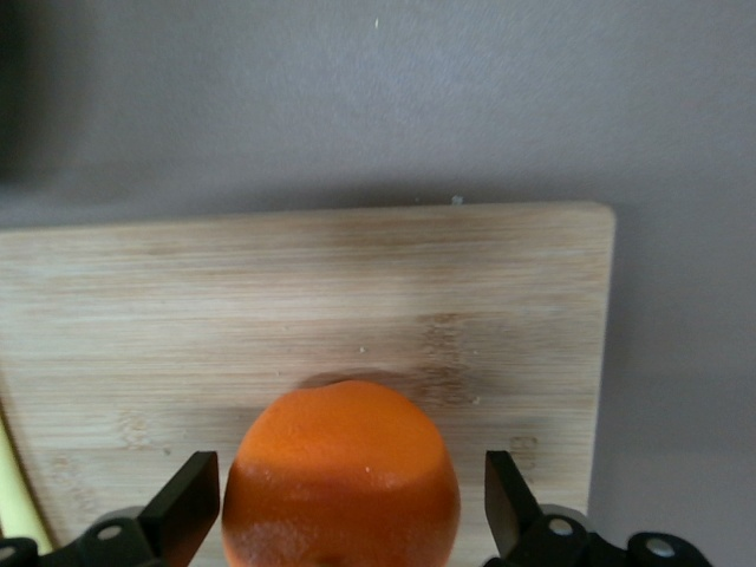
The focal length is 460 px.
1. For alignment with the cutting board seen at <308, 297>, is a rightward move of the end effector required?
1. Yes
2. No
2
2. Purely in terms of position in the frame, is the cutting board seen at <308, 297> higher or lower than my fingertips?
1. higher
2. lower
1
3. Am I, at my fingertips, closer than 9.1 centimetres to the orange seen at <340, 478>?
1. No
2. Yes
2
